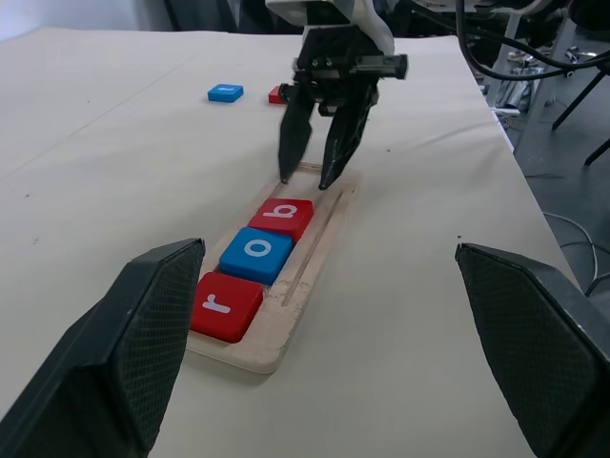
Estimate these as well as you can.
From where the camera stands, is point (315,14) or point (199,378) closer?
It's point (199,378).

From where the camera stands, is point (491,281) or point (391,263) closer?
It's point (491,281).

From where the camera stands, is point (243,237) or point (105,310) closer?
It's point (105,310).

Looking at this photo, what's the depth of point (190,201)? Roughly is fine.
The depth is 11in.

